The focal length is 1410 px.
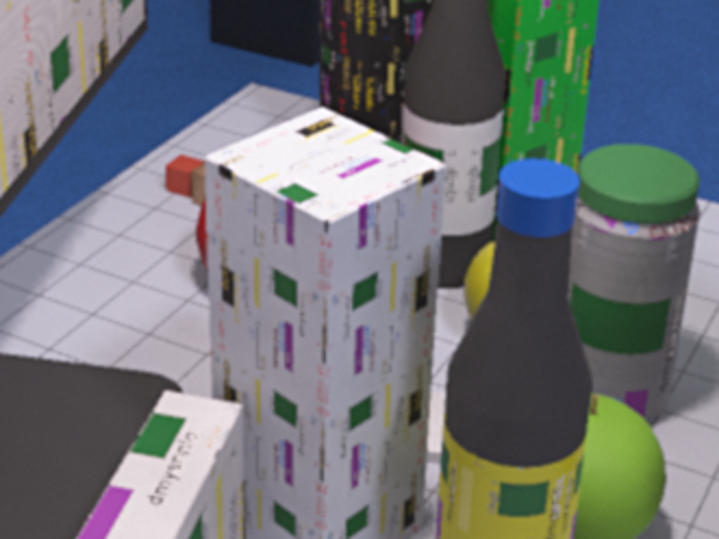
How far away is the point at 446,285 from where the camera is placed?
88.7 cm

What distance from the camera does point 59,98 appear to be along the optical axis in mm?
753

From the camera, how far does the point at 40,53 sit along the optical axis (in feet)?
2.350

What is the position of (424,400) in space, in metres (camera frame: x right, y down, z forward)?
(0.030, 0.061, 0.660)

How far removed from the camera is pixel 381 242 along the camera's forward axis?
0.585 m

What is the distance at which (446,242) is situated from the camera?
0.870 metres

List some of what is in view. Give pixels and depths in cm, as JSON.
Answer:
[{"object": "bottle", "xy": [459, 92], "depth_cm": 81.5}, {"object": "jar", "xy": [633, 268], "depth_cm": 71.6}]

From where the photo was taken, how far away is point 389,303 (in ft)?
1.993

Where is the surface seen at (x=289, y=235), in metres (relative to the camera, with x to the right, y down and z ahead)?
(-0.028, -0.014, 0.575)

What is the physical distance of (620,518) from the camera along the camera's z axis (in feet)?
2.161

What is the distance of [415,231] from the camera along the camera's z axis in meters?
0.600
